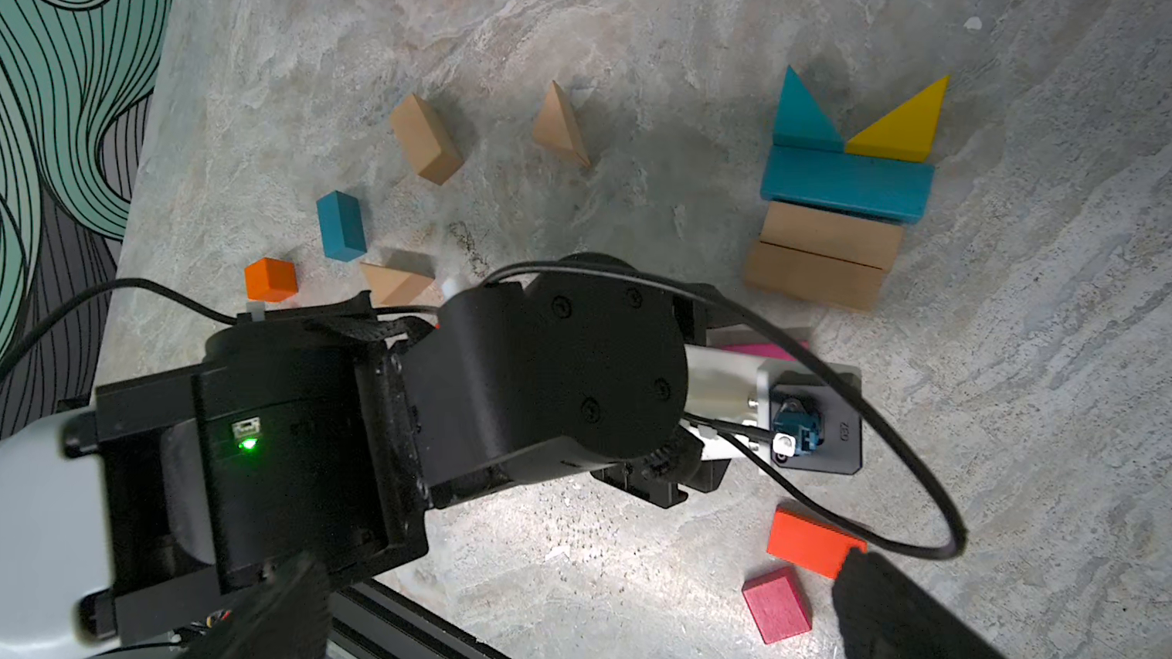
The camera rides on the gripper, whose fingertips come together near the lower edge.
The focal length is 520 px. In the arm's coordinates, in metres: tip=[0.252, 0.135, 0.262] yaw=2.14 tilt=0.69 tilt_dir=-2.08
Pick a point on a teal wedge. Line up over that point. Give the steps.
Teal wedge: at (801, 117)
Spot straight below the gripper: (727, 467)
Gap right in the image ≈ 0.052 m
Gap up in the image ≈ 0.197 m
Image right, in the arm's axes = (cos(yaw), sin(yaw)) = (cos(2.14), sin(2.14)) = (-0.539, 0.842)
Image up, in the arm's axes = (-sin(yaw), cos(yaw)) = (-0.842, -0.539)
Move = gap right × image right + gap up × image up = 0.052 × (-0.539, 0.842) + 0.197 × (-0.842, -0.539) = (-0.194, -0.062) m
Target = tip + move = (0.252, 0.135) + (-0.194, -0.062) = (0.058, 0.073) m
Distance to move = √((-0.194)² + (-0.062)²) = 0.204 m
Lined up already (within 0.02 m)? 0.204 ≥ 0.02, so no
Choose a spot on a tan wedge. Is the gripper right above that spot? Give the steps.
Tan wedge: at (562, 129)
Spot straight below the gripper: (727, 467)
Gap right in the image ≈ -0.104 m
Gap up in the image ≈ 0.220 m
Image right, in the arm's axes = (cos(yaw), sin(yaw)) = (cos(2.14), sin(2.14)) = (-0.539, 0.842)
Image up, in the arm's axes = (-sin(yaw), cos(yaw)) = (-0.842, -0.539)
Move = gap right × image right + gap up × image up = -0.104 × (-0.539, 0.842) + 0.220 × (-0.842, -0.539) = (-0.129, -0.206) m
Target = tip + move = (0.252, 0.135) + (-0.129, -0.206) = (0.123, -0.071) m
Distance to move = √((-0.129)² + (-0.206)²) = 0.243 m
Lined up (within 0.02 m)? 0.243 ≥ 0.02, so no
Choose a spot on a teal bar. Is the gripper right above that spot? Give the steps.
Teal bar: at (847, 189)
Spot straight below the gripper: (727, 467)
Gap right in the image ≈ 0.076 m
Gap up in the image ≈ 0.157 m
Image right, in the arm's axes = (cos(yaw), sin(yaw)) = (cos(2.14), sin(2.14)) = (-0.539, 0.842)
Image up, in the arm's axes = (-sin(yaw), cos(yaw)) = (-0.842, -0.539)
Move = gap right × image right + gap up × image up = 0.076 × (-0.539, 0.842) + 0.157 × (-0.842, -0.539) = (-0.173, -0.021) m
Target = tip + move = (0.252, 0.135) + (-0.173, -0.021) = (0.079, 0.114) m
Distance to move = √((-0.173)² + (-0.021)²) = 0.174 m
Lined up (within 0.02 m)? 0.174 ≥ 0.02, so no
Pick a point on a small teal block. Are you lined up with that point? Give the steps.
Small teal block: at (340, 224)
Spot straight below the gripper: (727, 467)
Gap right in the image ≈ -0.312 m
Gap up in the image ≈ 0.178 m
Image right, in the arm's axes = (cos(yaw), sin(yaw)) = (cos(2.14), sin(2.14)) = (-0.539, 0.842)
Image up, in the arm's axes = (-sin(yaw), cos(yaw)) = (-0.842, -0.539)
Move = gap right × image right + gap up × image up = -0.312 × (-0.539, 0.842) + 0.178 × (-0.842, -0.539) = (0.018, -0.359) m
Target = tip + move = (0.252, 0.135) + (0.018, -0.359) = (0.270, -0.224) m
Distance to move = √(0.018² + (-0.359)²) = 0.359 m
Lined up (within 0.02 m)? 0.359 ≥ 0.02, so no
